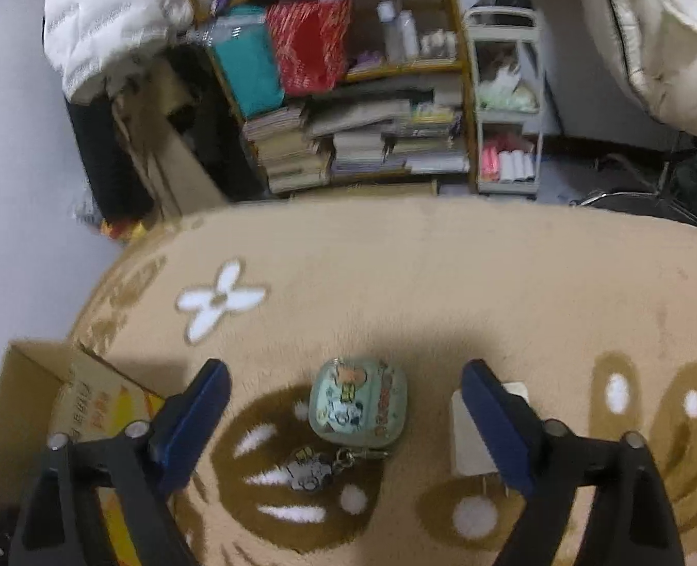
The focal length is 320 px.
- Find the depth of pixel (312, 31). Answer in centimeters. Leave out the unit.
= 57.4
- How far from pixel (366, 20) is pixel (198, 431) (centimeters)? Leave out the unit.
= 101.4
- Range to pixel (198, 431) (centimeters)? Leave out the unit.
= 8.1
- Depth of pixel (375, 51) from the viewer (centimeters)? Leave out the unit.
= 76.5
